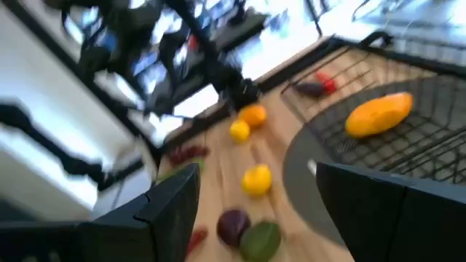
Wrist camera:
to bring the yellow lemon near (240, 130) to the basket near (435, 143), closer to camera or farther from camera?
A. farther B. closer

B. closer

If the yellow lemon near (240, 130) stays put, which way does the basket near (435, 143) go to reach it, right or left?
A. left B. right

A. left

Does the yellow lemon near (240, 130) measure more than 30mm in width?
A. No B. Yes

B. Yes

